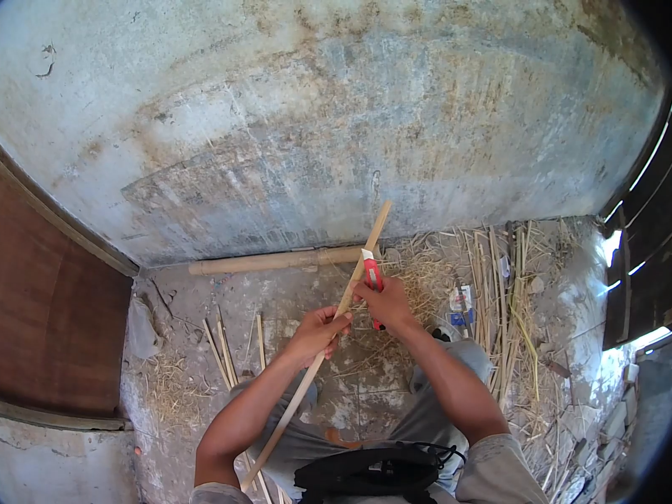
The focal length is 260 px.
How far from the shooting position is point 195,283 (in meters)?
1.054

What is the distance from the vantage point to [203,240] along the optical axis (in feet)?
3.167

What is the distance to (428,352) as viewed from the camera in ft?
1.237

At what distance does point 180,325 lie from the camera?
97.8 centimetres

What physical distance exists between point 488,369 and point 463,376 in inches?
4.55

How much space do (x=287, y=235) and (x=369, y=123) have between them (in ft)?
1.839

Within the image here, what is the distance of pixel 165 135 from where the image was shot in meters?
0.515

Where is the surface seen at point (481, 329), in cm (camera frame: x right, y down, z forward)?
(54.7, 28.4, 82.7)

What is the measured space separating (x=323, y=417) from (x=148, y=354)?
0.826m

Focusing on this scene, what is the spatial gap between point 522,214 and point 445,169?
0.581 metres

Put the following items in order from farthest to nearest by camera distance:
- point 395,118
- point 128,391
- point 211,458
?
point 128,391 > point 395,118 > point 211,458

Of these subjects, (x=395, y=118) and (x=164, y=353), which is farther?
(x=164, y=353)

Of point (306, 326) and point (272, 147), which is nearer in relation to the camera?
point (306, 326)

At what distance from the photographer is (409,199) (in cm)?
85.4

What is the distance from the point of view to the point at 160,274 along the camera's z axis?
1.108m

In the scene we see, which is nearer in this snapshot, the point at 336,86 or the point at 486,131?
the point at 336,86

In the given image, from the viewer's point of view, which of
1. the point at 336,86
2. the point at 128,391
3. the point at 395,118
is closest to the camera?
the point at 336,86

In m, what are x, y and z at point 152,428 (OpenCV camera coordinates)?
(-0.807, 0.816, 0.745)

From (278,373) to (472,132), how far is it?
74.8 cm

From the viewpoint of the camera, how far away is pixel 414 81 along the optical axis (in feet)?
1.565

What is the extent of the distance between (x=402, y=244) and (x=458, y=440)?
0.772 meters

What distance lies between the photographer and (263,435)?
376 mm

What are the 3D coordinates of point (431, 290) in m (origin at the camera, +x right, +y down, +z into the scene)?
(0.364, 0.142, 0.927)
